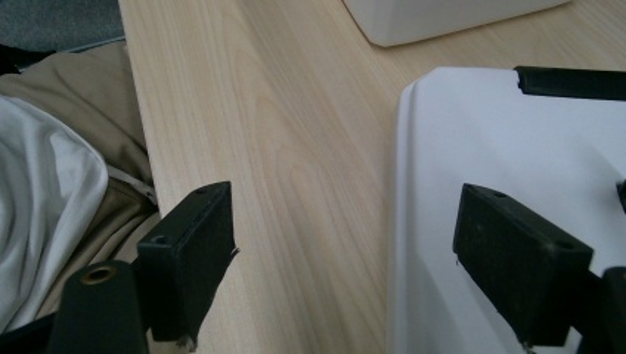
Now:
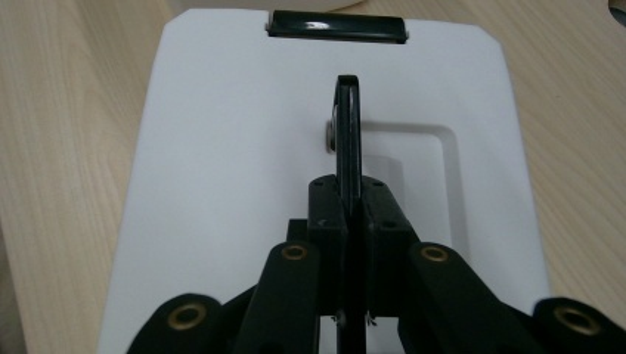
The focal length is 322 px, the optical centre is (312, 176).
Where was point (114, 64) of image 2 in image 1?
[286, 70]
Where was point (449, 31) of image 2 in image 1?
out of view
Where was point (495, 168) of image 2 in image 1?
out of view
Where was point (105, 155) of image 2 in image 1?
[287, 173]
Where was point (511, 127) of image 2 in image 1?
out of view
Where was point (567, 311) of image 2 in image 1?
on the gripper
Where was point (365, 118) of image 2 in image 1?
out of view
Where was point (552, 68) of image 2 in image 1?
out of view
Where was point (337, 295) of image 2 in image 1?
on the gripper
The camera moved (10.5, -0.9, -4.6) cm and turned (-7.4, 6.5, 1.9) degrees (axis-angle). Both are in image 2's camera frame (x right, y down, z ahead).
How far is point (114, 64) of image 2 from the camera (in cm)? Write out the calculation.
Match in image 1: (286, 70)
Lens distortion: small
Corrected for the turn = (286, 70) rotated by (7.4, -6.5, -1.9) degrees = (242, 21)
Parallax in x = 242 - 114 = 128 px
Pixels from centre = 242 - 312 = -70 px
Depth = (focal length * move right - pixels from centre * move ahead) / parallax = (322 * 10.5 - (-70) * (-4.6)) / 128 = (3381 - 322) / 128 = 3059 / 128 = 23.9 cm
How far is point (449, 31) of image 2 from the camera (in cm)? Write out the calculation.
Match in image 1: out of view, so can't triangulate
Depth by eye ≈ 16.1 cm
